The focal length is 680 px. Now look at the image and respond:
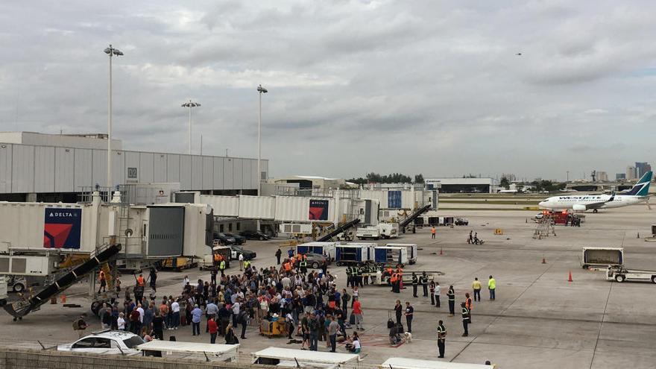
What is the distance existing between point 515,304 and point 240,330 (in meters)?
13.1

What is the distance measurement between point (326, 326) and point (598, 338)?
9678 mm

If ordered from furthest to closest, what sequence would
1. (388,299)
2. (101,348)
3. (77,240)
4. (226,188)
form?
(226,188), (388,299), (77,240), (101,348)

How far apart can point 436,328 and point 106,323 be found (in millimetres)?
12471

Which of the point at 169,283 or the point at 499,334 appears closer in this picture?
the point at 499,334

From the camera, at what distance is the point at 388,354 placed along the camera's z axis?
21953 millimetres

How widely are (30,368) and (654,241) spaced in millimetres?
63085

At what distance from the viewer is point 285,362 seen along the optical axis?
596 inches

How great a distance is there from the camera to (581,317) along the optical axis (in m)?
28.0

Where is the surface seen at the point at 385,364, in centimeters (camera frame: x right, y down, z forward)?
(125, 394, 1491)

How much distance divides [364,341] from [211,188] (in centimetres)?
5119

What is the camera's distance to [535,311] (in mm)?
29500

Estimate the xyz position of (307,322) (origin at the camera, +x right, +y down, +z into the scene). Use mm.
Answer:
(-709, 4766, 23484)

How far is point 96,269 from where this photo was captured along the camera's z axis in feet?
92.4

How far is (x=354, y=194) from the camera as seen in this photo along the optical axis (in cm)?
6975

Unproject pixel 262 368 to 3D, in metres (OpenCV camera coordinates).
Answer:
(-1.30, 3.62, 13.34)

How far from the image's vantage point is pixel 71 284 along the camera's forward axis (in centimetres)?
2795

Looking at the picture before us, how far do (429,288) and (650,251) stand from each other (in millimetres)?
30722

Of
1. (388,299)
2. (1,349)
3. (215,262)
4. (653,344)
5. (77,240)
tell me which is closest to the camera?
(1,349)

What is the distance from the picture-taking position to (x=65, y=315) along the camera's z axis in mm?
29094

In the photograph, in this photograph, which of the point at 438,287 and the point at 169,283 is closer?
the point at 438,287

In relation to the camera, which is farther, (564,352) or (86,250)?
(86,250)

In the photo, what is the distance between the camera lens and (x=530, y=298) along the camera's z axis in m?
33.0
